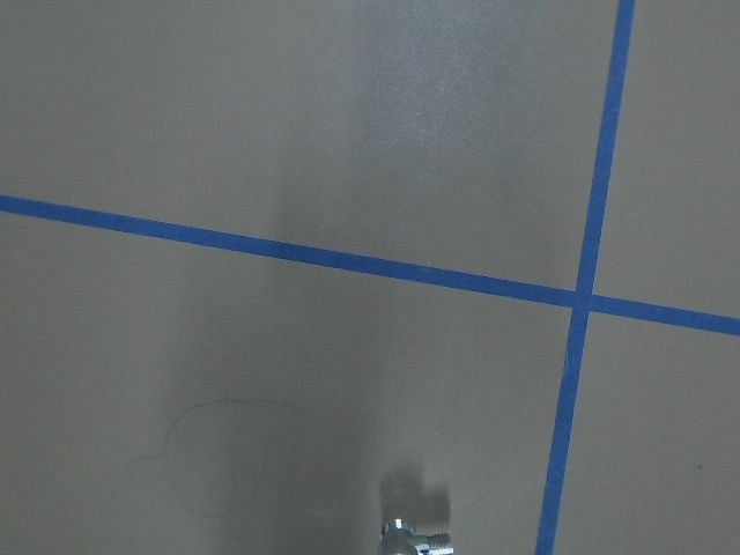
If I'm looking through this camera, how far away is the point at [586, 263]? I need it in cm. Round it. The depth is 32 centimeters.
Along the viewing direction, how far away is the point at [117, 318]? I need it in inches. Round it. I'd estimate 13 inches.
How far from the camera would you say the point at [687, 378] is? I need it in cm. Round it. I'd estimate 32 centimeters.
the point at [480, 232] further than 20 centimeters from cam Yep
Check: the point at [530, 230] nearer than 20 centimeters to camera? Nope
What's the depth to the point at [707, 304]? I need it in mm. Roughly 317 millimeters from the viewpoint.
